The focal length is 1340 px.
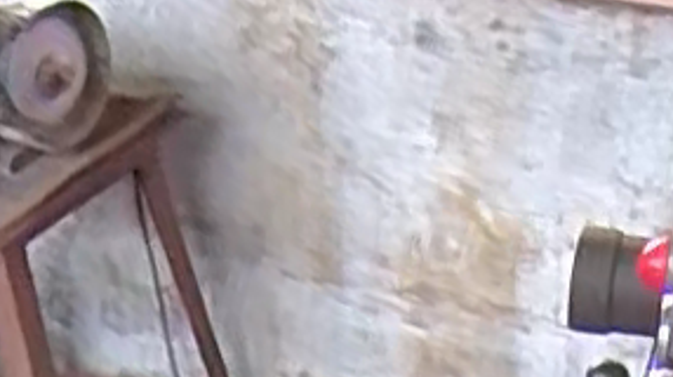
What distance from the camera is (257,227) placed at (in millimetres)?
2155

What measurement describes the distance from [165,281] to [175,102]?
283mm

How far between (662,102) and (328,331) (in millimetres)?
707

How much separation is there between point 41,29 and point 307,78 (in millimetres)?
421

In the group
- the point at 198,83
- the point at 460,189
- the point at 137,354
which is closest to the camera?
the point at 460,189

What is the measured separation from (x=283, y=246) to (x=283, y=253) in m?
0.014

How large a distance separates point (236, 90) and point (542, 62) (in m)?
0.517

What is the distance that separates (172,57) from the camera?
2.131 meters

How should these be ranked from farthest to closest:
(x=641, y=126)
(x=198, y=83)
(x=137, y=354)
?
(x=137, y=354), (x=198, y=83), (x=641, y=126)

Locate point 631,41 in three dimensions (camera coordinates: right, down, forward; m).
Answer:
(0.380, -0.191, 1.714)

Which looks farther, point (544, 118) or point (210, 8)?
point (210, 8)

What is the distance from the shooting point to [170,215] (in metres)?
2.067

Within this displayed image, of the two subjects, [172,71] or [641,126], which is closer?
[641,126]

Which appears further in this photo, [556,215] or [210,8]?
[210,8]

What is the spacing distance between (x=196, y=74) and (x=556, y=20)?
2.051ft

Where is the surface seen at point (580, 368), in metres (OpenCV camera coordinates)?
(0.351, 0.260, 1.910)

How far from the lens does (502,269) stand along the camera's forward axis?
6.394 ft

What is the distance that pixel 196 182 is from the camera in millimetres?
2186

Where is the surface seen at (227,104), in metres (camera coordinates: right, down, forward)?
(-0.167, -0.128, 2.117)

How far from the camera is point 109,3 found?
2.105m

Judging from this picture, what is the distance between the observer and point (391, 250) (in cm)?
204.0

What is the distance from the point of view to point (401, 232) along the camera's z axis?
2.020 metres

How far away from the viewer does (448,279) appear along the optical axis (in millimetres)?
2003
